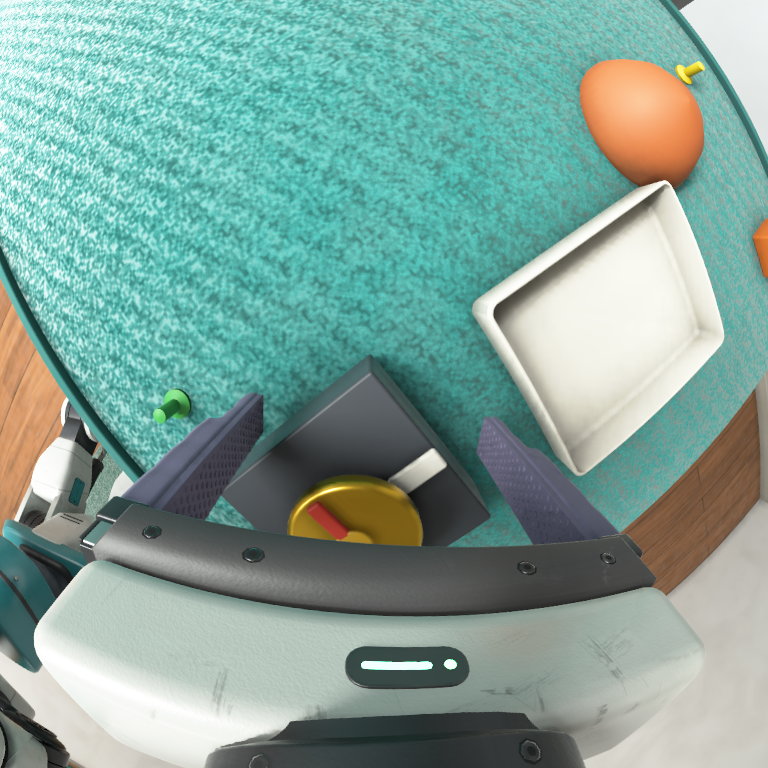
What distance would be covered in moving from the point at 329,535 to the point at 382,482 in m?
0.04

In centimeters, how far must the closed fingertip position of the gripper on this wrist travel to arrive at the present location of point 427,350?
6.1

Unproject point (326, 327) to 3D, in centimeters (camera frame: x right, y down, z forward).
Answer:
(-3.6, -3.5, 22.3)

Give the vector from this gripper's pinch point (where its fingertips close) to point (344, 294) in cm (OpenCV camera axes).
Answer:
(-1.8, -7.9, 1.1)

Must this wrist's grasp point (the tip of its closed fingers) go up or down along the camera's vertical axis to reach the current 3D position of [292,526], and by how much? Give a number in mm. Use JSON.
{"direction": "down", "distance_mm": 49}

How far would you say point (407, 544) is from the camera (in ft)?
0.58

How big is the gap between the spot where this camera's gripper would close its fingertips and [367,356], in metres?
0.04

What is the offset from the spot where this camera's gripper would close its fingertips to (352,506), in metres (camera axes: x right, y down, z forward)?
(-0.009, 0.036, -0.039)

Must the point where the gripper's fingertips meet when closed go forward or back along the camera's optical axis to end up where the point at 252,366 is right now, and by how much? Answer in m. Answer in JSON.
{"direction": "forward", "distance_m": 0.020}

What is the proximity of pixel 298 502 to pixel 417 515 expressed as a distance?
6.0 cm

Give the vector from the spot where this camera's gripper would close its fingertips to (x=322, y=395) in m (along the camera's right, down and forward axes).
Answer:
(-0.031, -0.017, 0.011)

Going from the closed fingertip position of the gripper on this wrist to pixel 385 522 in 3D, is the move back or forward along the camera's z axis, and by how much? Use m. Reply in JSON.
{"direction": "back", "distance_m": 0.035}

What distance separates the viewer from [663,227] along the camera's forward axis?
0.20 metres

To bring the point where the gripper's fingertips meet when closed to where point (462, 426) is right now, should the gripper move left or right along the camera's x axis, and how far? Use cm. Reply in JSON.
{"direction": "right", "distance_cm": 6.0}

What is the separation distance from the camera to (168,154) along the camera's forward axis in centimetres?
18.4

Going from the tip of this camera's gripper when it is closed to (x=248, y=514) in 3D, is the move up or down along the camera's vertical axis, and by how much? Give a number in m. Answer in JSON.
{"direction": "down", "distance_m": 0.055}

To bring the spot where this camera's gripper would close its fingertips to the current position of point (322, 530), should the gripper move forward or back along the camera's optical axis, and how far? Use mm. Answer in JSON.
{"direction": "back", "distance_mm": 35}

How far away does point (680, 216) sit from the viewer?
17.8cm

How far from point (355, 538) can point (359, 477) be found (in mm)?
32

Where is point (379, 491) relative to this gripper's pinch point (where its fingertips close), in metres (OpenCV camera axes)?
(0.004, 0.027, -0.040)
